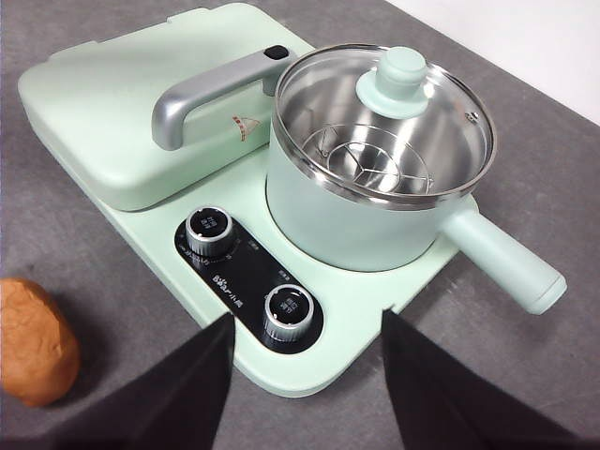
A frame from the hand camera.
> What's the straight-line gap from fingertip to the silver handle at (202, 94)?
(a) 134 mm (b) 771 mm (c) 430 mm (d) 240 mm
d
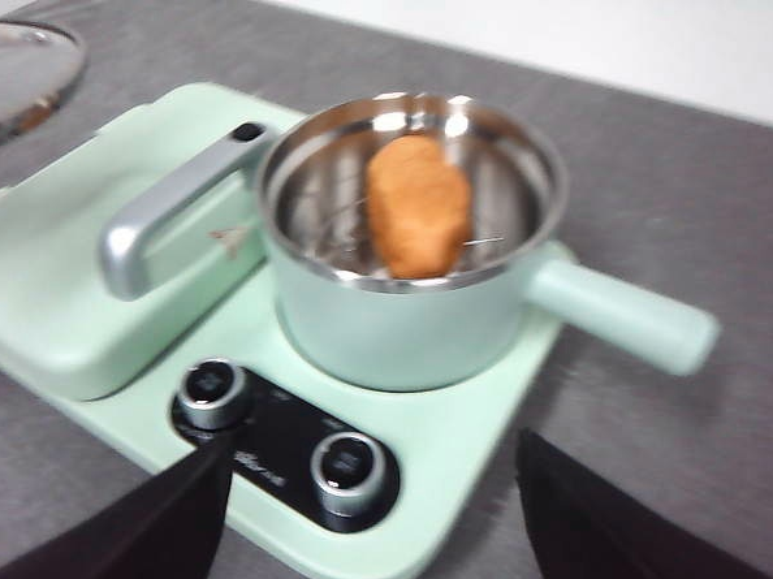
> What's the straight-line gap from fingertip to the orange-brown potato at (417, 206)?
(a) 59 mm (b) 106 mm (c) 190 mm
c
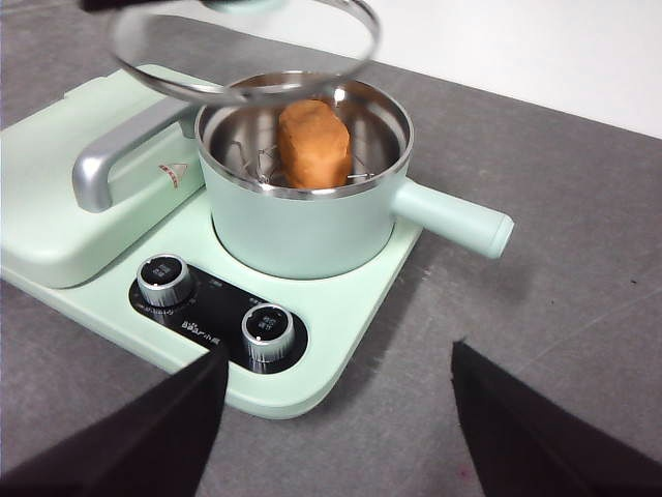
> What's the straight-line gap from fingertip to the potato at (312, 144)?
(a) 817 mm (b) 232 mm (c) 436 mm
b
